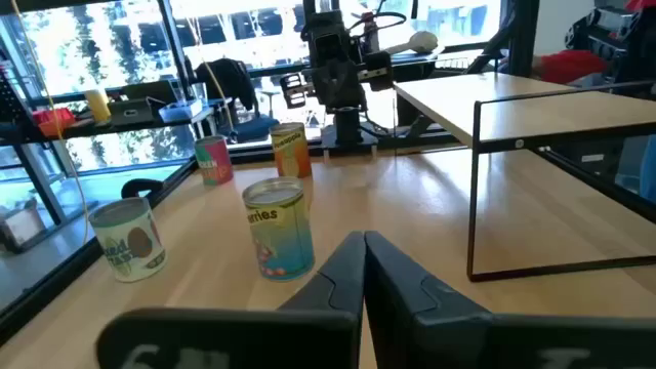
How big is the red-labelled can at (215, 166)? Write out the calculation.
Real span ≈ 9.6 cm
Edges: (208, 136), (219, 183)
Span in the image = sqrt((219 - 208)^2 + (183 - 136)^2) = 48 px
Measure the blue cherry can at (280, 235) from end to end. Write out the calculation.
Real span ≈ 11.3 cm
Edges: (270, 180), (288, 278)
Span in the image = sqrt((288 - 270)^2 + (278 - 180)^2) = 100 px
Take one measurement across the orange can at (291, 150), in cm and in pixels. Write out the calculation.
Real span ≈ 6.0 cm
Edges: (275, 154), (306, 148)
Span in the image = sqrt((306 - 275)^2 + (154 - 148)^2) = 32 px
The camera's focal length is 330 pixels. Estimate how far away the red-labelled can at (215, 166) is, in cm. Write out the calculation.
Distance = focal length * real span / span in the image = 330 * 9.6 / 48 = 66.0 cm
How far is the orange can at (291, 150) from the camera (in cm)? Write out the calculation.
Distance = focal length * real span / span in the image = 330 * 6.0 / 32 = 61.9 cm
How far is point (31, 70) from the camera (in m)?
2.73
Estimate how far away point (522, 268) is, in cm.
34.6
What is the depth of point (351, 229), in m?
0.46
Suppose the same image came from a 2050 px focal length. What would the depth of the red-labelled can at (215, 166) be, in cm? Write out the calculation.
Distance = focal length * real span / span in the image = 2050 * 9.6 / 48 = 410.0 cm
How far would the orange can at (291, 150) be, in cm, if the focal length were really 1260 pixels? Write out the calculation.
Distance = focal length * real span / span in the image = 1260 * 6.0 / 32 = 236.2 cm
